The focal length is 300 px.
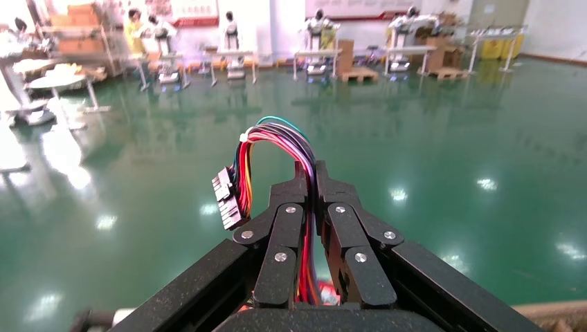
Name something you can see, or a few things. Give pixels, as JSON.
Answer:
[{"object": "power supply", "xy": [276, 138]}, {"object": "black multi-pin plug", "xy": [226, 200]}]

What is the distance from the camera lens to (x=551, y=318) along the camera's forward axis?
549 mm
